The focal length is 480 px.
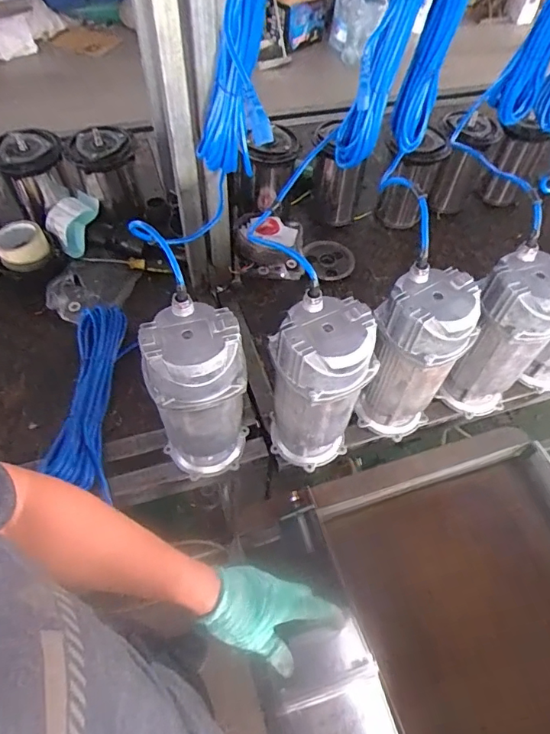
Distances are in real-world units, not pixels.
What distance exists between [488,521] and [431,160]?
0.775 m

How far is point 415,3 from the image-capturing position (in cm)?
66.1

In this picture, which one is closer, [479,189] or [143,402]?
[143,402]

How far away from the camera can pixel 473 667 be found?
826mm

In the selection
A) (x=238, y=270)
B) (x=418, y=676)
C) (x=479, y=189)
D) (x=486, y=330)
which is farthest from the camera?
(x=479, y=189)

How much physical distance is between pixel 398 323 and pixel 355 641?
40.5cm

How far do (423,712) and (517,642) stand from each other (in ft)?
0.658

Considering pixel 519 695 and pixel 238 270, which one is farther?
pixel 238 270

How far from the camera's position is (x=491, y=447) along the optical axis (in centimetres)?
86.4

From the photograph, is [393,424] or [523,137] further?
[523,137]

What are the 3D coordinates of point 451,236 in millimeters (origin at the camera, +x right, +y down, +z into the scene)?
(456, -336, 1226)

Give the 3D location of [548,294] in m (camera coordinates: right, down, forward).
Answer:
(0.385, -0.102, 0.668)

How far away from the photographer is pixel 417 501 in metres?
0.922

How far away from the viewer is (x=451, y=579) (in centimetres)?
89.0

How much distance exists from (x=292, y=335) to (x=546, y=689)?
28.61 inches

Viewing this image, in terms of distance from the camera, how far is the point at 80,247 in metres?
1.054

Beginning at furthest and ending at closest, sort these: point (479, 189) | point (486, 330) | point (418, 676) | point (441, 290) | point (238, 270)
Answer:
point (479, 189), point (238, 270), point (418, 676), point (486, 330), point (441, 290)

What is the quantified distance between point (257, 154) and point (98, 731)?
3.258ft

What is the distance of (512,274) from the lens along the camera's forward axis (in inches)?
26.65

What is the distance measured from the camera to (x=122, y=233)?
1.044 meters

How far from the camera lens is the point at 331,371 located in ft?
1.932

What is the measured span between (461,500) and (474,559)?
0.107 metres

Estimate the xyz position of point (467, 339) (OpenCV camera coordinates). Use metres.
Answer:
(0.271, -0.038, 0.667)
